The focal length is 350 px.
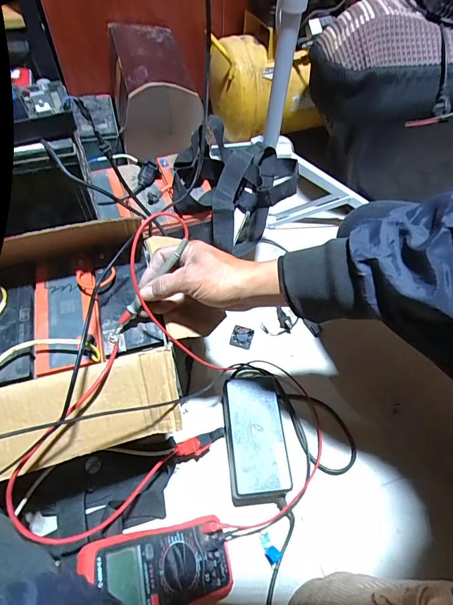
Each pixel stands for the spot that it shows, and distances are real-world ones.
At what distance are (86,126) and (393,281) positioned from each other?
0.751 meters

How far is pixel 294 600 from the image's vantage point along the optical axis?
0.431 metres

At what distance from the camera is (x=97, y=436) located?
1.307ft

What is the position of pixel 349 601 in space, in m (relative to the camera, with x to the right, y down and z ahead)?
(0.144, 0.348, 0.410)

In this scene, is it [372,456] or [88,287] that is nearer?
[88,287]

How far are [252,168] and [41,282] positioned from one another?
39.0cm

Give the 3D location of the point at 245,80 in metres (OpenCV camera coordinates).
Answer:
(0.039, -0.452, 0.716)

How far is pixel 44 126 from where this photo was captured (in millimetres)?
408

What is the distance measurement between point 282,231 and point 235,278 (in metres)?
0.485

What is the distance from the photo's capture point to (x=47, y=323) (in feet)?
1.420

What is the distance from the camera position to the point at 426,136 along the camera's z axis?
2.050 feet

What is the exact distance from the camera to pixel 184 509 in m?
0.661

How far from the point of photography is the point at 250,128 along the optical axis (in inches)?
31.42

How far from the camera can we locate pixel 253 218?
674 mm

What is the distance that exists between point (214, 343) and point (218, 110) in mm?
536

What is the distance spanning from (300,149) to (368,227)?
613 millimetres

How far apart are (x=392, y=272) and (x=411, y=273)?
0.016 m

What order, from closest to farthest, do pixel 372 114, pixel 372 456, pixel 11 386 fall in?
pixel 11 386 → pixel 372 456 → pixel 372 114

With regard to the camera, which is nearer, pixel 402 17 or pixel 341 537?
pixel 341 537

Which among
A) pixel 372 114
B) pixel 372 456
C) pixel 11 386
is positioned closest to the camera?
pixel 11 386

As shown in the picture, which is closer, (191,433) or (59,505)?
(59,505)

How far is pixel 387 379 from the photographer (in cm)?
62.2

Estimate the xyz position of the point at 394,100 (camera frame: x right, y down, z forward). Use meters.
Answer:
(0.282, -0.338, 0.591)
